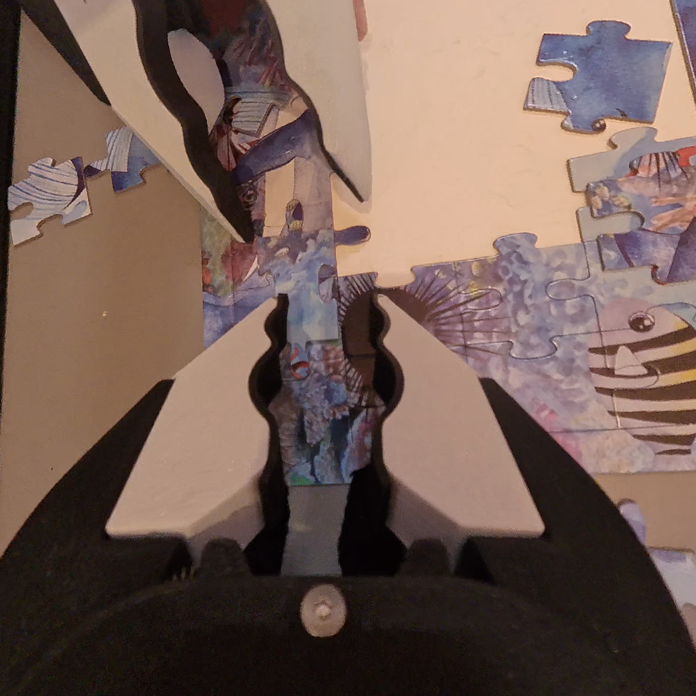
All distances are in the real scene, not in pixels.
Straight-line distance, the point at column 309, row 167 to the point at column 664, row 546: 19 centimeters.
Checking the point at column 595, row 509 against the point at column 309, row 167, the one with less depth is the point at column 595, row 509.
Between the point at column 595, row 509 and the point at column 80, row 461, the distance is 9 centimeters.
The point at column 508, row 13 has a depth from the camera of 17 centimeters.
The range from the camera to the point at column 80, row 461 is 7 centimeters.
From the viewpoint of this photo, the point at column 529, row 166 is 16 centimeters away.
The point at column 529, row 166 and the point at column 508, row 13 are 7 centimeters apart.
From the lens, the point at column 595, row 262 is about 15 centimeters away.
